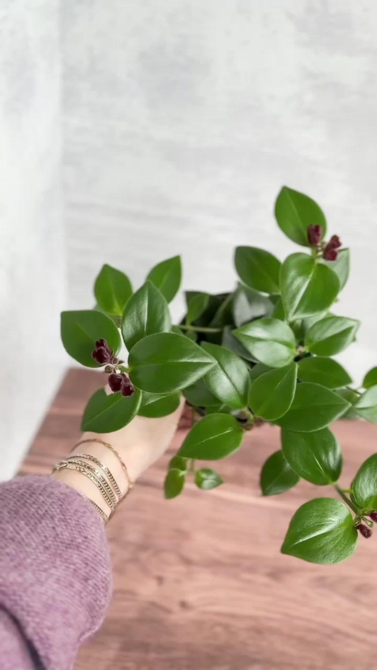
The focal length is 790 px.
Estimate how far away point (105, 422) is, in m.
0.555
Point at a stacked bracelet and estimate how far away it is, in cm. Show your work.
Location: (97, 476)
Opposite edges: (74, 447), (120, 500)
Apparent size = sqrt((120 - 74)**2 + (500 - 447)**2) = 70 px
Actual size ~ 5.4 cm
Distance = focal length * actual size / apparent size = 790 * 5.4 / 70 = 60.9 cm
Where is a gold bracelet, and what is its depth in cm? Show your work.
Location: (89, 477)
Opposite edges: (64, 461), (115, 505)
Apparent size = sqrt((115 - 64)**2 + (505 - 461)**2) = 67 px
Actual size ~ 5.1 cm
Distance = focal length * actual size / apparent size = 790 * 5.1 / 67 = 60.1 cm
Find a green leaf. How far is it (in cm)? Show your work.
Location: (167, 363)
Opposite edges: (128, 366), (213, 360)
Apparent size = sqrt((213 - 128)**2 + (366 - 360)**2) = 85 px
Actual size ~ 5.6 cm
Distance = focal length * actual size / apparent size = 790 * 5.6 / 85 = 52.0 cm
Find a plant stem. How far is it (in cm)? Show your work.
Location: (199, 329)
Opposite edges: (178, 326), (221, 331)
Apparent size = sqrt((221 - 178)**2 + (331 - 326)**2) = 43 px
Actual size ~ 3.7 cm
Distance = focal length * actual size / apparent size = 790 * 3.7 / 43 = 68.0 cm
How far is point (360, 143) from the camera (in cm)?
75.5
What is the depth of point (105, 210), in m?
0.849
